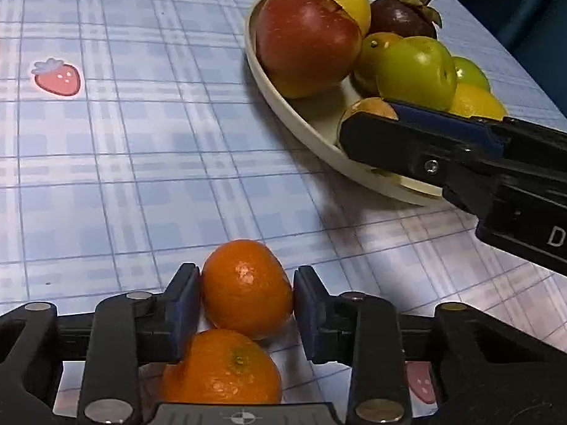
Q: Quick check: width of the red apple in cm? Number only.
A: 5.7
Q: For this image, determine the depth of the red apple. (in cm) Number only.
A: 21.8
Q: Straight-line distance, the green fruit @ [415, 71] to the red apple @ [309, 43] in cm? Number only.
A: 5.7
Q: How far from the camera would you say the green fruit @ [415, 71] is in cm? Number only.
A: 22.1
